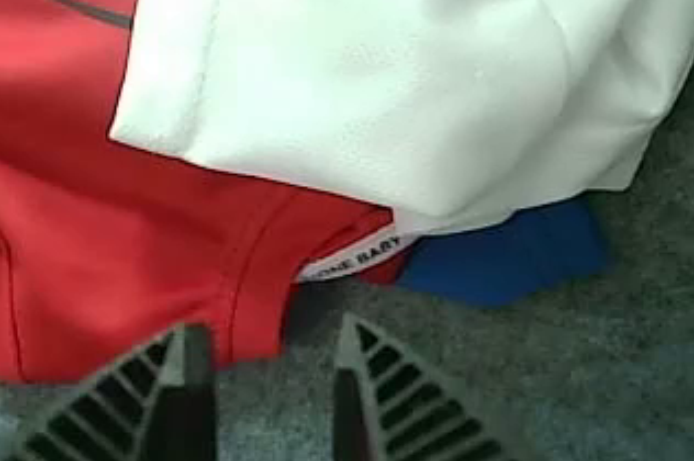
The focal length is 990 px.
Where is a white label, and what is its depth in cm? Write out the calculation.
Position in the image: (372, 251)
Edge pixels: (310, 280), (400, 235)
Size in the image = √((400 - 310)² + (280 - 235)²) = 101 px
Physical size ≈ 2.5 cm
Distance from the camera = focal length × physical size / size in the image = 990 × 2.5 / 101 = 24.5 cm
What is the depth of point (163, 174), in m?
0.244
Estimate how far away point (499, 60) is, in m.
0.197
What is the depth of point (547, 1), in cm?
20.1
